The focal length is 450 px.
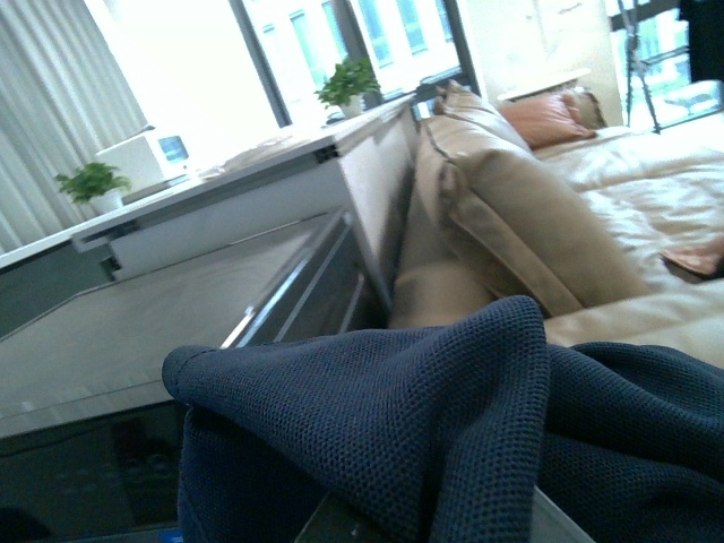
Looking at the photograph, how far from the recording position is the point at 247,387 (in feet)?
0.28

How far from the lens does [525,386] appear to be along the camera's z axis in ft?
0.22

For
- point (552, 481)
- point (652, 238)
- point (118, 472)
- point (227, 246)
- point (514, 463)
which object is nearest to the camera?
point (514, 463)

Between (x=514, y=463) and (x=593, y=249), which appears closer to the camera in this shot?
(x=514, y=463)

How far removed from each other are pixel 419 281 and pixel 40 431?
20.97 inches

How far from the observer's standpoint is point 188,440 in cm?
10.4

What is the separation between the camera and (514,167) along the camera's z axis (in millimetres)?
533

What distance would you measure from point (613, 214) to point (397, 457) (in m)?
1.31

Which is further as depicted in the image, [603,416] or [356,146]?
[356,146]

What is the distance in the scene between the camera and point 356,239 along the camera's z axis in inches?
29.02

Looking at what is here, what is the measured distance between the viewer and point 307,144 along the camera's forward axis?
0.72 m

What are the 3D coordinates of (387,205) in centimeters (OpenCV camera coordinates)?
(5.6, -16.2, 102.1)

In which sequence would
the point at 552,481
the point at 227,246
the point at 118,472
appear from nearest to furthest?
the point at 552,481 → the point at 118,472 → the point at 227,246

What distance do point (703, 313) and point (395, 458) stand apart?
0.46 meters

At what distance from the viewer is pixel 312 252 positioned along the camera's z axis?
1.778 ft

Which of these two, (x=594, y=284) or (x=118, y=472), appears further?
(x=594, y=284)

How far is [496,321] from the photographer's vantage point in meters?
0.07

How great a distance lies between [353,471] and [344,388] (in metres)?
0.02

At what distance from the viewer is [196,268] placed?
27.25 inches

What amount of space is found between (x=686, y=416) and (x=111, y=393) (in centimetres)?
37.7

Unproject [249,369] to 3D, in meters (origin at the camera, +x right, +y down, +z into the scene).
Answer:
(-0.023, 0.019, 0.091)

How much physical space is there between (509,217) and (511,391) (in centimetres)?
49.7

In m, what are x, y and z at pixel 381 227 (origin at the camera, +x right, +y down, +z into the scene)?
(0.038, -0.097, 0.899)
